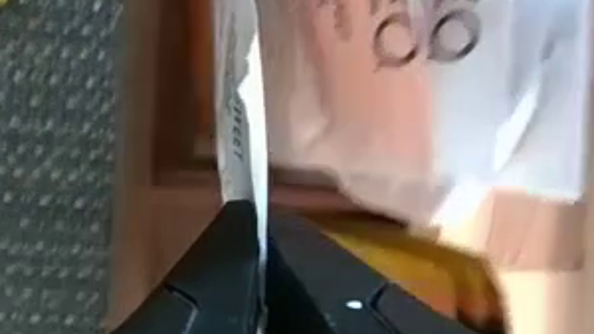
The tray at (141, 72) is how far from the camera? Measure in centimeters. 14.2 cm
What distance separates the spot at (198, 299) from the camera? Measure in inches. 2.8 in
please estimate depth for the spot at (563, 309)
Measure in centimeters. 23.8 cm
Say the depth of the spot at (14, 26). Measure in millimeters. 174 mm
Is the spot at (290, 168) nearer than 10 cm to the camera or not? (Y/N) N
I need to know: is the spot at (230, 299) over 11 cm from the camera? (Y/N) N
